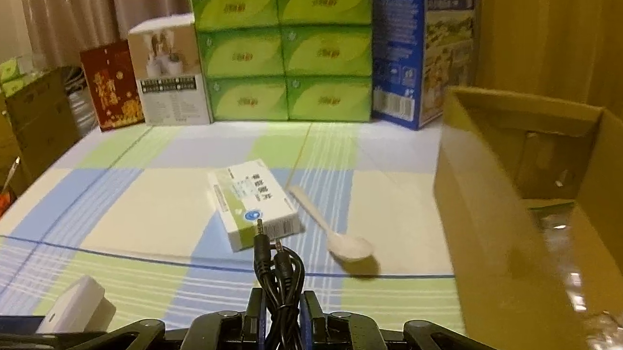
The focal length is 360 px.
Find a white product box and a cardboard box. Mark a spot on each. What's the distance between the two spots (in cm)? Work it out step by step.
White product box: pixel (247, 194), depth ≈ 37.3 cm
Cardboard box: pixel (313, 49), depth ≈ 48.4 cm
Gap in the image plane ≈ 23.3 cm
Depth gap = 48.4 - 37.3 = 11.1 cm
Straight-line distance = √(gap in the image plane² + depth gap²) = √(23.3² + 11.1²) = 25.8 cm
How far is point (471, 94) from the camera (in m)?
0.301
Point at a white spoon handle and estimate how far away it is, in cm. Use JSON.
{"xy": [313, 209], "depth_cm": 38.1}
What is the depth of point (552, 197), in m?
0.348
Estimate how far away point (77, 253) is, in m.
0.355
